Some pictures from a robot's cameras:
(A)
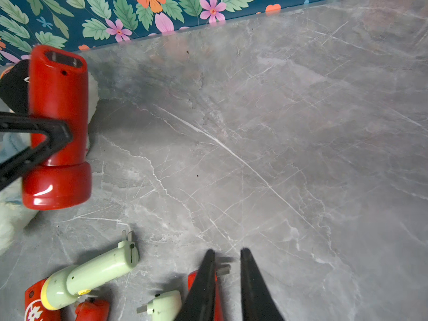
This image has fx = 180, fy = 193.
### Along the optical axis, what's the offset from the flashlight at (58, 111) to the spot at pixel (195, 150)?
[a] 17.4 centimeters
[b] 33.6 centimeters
[a] 17.4 centimeters

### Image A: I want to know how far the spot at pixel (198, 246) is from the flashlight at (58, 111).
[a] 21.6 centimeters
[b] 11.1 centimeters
[a] 21.6 centimeters

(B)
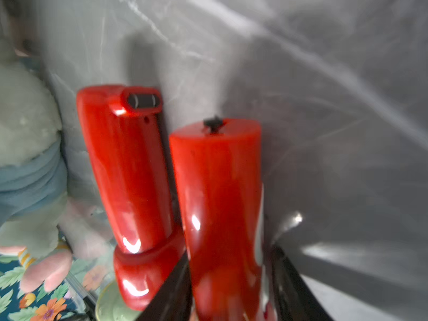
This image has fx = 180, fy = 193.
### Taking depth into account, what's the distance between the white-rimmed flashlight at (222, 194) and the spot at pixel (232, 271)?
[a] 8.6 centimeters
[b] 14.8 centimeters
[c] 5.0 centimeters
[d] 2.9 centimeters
[d] 2.9 centimeters

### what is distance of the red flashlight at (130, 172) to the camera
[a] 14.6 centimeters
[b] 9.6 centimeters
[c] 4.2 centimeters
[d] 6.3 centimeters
[b] 9.6 centimeters

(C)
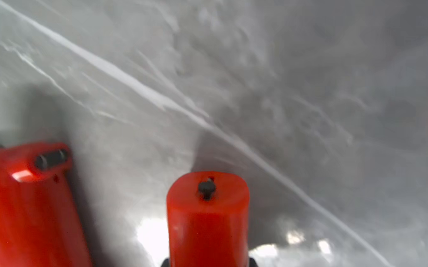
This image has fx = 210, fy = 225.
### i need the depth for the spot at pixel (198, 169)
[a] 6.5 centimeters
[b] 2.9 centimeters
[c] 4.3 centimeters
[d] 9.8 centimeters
[d] 9.8 centimeters

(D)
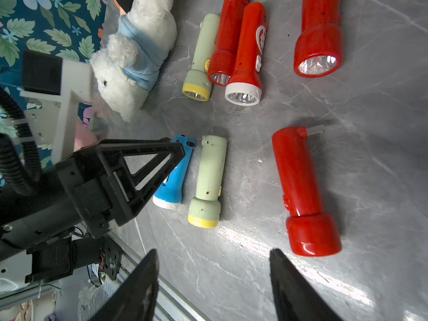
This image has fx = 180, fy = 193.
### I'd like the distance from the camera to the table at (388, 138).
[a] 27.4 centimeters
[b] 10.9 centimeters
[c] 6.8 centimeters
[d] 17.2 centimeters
[d] 17.2 centimeters

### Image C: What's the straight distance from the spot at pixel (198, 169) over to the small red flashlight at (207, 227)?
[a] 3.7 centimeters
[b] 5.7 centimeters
[a] 3.7 centimeters

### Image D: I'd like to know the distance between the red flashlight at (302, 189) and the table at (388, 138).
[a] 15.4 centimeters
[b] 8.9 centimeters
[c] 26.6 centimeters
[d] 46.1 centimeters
[b] 8.9 centimeters

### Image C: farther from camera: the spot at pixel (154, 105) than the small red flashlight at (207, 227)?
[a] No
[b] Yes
[b] Yes

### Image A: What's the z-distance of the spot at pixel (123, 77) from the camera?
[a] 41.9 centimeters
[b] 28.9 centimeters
[a] 41.9 centimeters

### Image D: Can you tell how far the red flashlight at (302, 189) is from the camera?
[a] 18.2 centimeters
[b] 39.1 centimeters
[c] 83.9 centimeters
[a] 18.2 centimeters

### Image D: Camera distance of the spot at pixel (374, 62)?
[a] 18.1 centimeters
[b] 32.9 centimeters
[a] 18.1 centimeters

